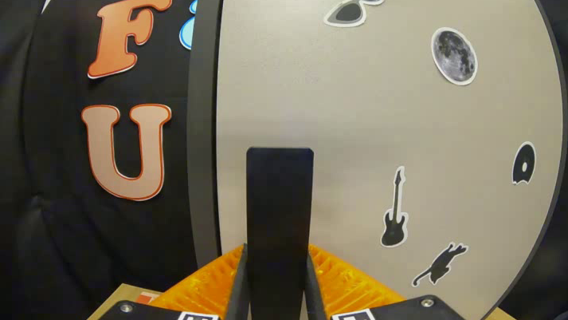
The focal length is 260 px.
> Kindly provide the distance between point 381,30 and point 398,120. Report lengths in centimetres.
6.4 centimetres
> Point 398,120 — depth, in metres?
0.142 metres
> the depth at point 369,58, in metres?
0.134 metres
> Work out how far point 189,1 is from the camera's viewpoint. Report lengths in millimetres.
582 millimetres
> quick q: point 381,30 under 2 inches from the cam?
no
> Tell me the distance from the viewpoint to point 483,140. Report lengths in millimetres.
147 millimetres
